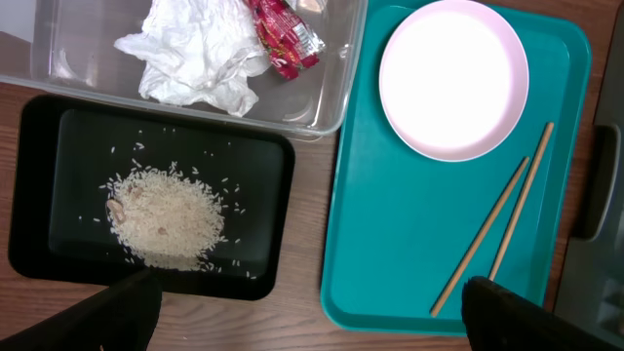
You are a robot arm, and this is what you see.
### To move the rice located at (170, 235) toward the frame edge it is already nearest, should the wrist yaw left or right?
Right

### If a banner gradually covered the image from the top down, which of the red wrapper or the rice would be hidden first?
The red wrapper

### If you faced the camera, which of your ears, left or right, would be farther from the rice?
Left

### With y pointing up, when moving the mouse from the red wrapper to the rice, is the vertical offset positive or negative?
Negative

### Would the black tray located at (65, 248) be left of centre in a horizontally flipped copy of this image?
No

